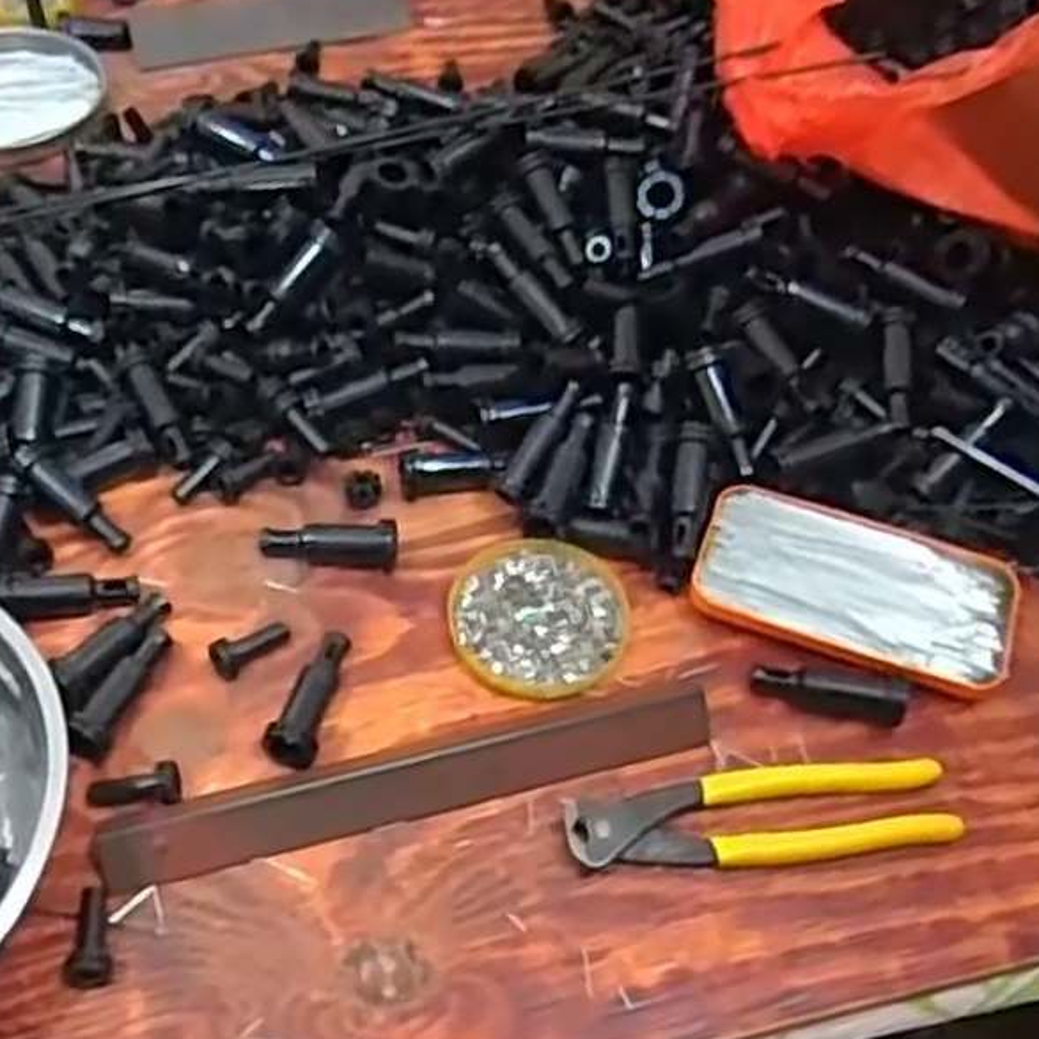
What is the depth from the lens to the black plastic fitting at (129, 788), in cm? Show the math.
Edge pixels: (87, 788), (182, 782)
True size parallel to the image plane ~ 4.1 cm
Apparent size = sqrt((182 - 87)**2 + (788 - 782)**2) = 95 px
Focal length ~ 1190 px
Depth = focal length * true size / apparent size = 1190 * 4.1 / 95 = 51.4 cm
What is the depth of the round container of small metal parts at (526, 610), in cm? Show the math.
Edge pixels: (445, 619), (629, 619)
True size parallel to the image plane ~ 8.7 cm
Apparent size = 629 - 445 = 184 px
Depth = focal length * true size / apparent size = 1190 * 8.7 / 184 = 56.3 cm
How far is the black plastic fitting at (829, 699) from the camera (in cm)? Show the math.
Edge pixels: (748, 678), (910, 704)
True size parallel to the image plane ~ 7.4 cm
Apparent size = sqrt((910 - 748)**2 + (704 - 678)**2) = 164 px
Depth = focal length * true size / apparent size = 1190 * 7.4 / 164 = 53.7 cm
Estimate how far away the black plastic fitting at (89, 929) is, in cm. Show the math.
Edge pixels: (87, 885), (87, 989)
True size parallel to the image plane ~ 4.1 cm
Apparent size = 989 - 885 = 104 px
Depth = focal length * true size / apparent size = 1190 * 4.1 / 104 = 46.9 cm
